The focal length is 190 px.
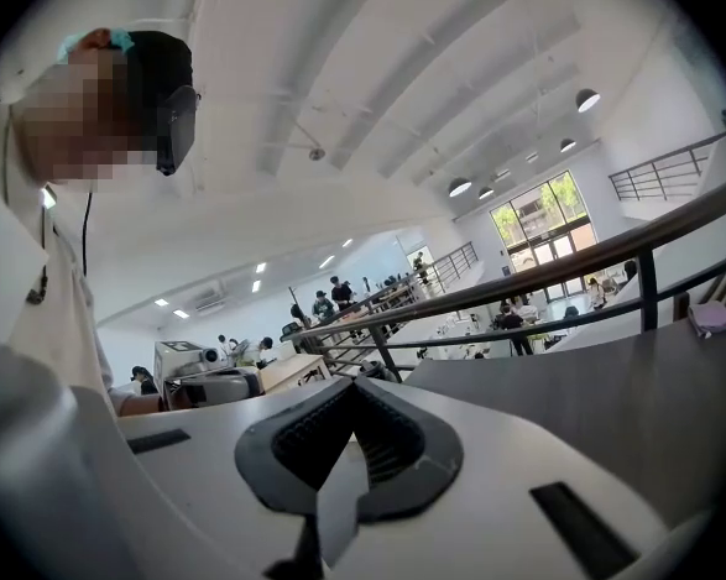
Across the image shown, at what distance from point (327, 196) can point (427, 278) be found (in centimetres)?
316.2

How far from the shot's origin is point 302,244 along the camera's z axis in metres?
2.619

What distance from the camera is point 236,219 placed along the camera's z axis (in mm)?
2128

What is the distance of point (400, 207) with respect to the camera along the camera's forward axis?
4.024m

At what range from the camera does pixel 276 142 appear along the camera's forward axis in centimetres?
188.8

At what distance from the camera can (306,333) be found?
7.093 feet

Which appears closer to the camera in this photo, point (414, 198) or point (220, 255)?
point (220, 255)

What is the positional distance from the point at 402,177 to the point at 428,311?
437.4cm

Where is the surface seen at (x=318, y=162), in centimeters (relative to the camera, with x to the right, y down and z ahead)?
(-73.2, -212.3, 271.0)

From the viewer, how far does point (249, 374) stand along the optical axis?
15.9cm

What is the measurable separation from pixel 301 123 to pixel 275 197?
112.2 cm

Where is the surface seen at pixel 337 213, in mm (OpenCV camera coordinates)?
(-444, -1322, 3067)

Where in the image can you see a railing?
[553,268]

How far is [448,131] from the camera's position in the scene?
2.831 m

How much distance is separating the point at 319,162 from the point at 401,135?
5.215 ft

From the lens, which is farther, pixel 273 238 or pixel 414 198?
pixel 414 198

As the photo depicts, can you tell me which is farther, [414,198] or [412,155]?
[414,198]

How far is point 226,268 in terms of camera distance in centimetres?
196.0
